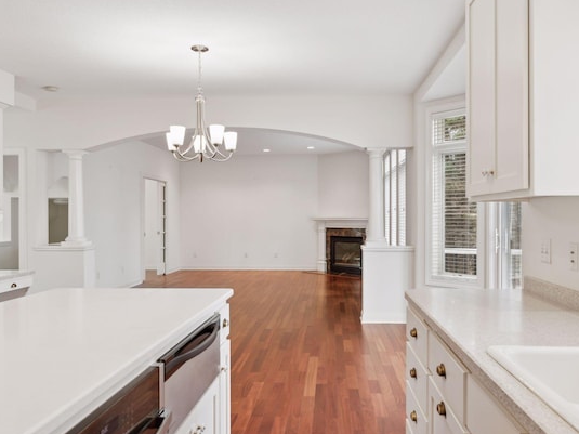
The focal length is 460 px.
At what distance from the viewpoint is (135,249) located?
8156 millimetres

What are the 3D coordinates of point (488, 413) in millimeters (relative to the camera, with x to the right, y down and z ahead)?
(476, 470, 1071)

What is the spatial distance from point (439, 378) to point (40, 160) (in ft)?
18.1

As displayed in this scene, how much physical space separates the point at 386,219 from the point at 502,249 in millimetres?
4121

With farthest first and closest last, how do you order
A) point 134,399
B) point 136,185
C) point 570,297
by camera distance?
point 136,185
point 570,297
point 134,399

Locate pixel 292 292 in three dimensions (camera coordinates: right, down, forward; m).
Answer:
(0.06, 1.21, 7.29)

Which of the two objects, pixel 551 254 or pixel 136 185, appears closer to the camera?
pixel 551 254

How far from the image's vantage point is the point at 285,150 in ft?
31.5

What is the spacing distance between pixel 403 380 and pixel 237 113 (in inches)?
137

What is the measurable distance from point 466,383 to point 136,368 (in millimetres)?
884

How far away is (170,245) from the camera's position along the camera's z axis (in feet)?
32.1

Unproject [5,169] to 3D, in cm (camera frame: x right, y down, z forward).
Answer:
(-420, -71, 697)

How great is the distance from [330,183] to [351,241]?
1.35 meters

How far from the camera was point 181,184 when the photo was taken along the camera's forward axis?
10407mm

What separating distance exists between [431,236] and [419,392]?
3.15m

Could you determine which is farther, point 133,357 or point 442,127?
point 442,127

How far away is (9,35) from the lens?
11.8 feet

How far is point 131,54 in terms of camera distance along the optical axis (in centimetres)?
396

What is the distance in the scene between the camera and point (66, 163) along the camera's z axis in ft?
20.8

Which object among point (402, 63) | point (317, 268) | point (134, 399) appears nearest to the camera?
point (134, 399)

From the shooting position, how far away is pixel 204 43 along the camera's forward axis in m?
3.71

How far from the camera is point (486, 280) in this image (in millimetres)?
3981
